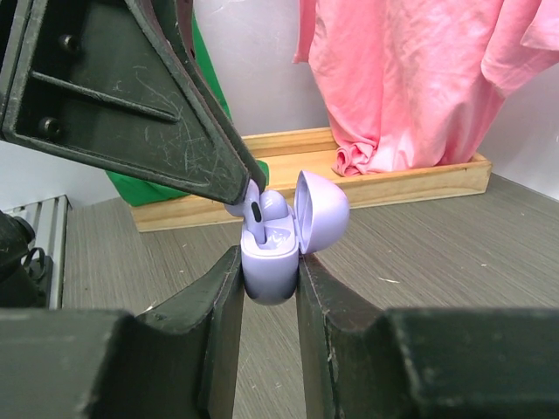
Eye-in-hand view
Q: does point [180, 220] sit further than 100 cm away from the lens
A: no
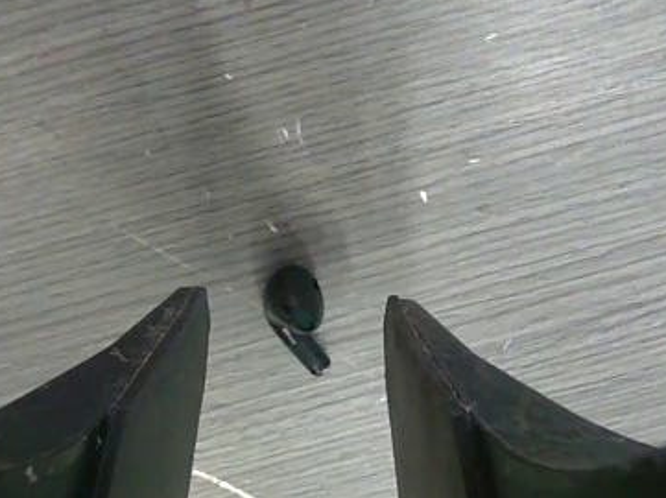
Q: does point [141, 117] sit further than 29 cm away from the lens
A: no
